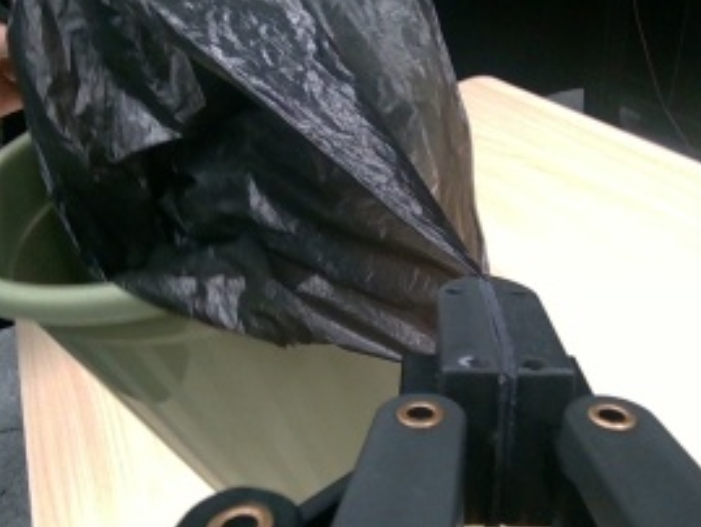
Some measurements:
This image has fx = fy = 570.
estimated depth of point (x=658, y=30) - 1436 mm
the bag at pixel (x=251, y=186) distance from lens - 159 mm
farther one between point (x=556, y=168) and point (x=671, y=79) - Point (x=671, y=79)
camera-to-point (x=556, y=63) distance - 1594 mm
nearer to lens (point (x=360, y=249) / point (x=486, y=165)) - Point (x=360, y=249)
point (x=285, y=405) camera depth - 215 mm
